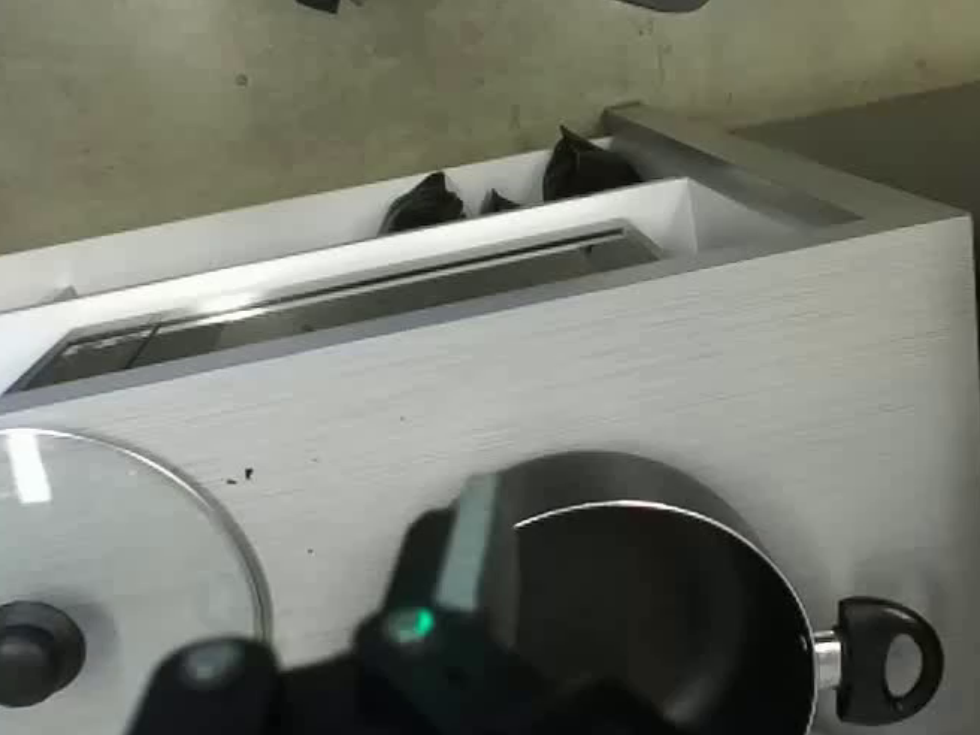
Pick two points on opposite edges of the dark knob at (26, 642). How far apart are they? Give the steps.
Physical size ≈ 5.6 cm
Opposite edges: (26, 601), (26, 705)
Size in pixels = 705 − 601 = 104 px
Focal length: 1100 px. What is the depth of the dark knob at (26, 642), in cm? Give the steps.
Distance = focal length × physical size ÷ size in pixels = 1100 × 5.6 ÷ 104 = 59.2 cm
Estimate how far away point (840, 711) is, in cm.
61.7
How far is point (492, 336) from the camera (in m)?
0.636
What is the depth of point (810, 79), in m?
1.547
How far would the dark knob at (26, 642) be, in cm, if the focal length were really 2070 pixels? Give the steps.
Distance = focal length × physical size ÷ size in pixels = 2070 × 5.6 ÷ 104 = 111.5 cm
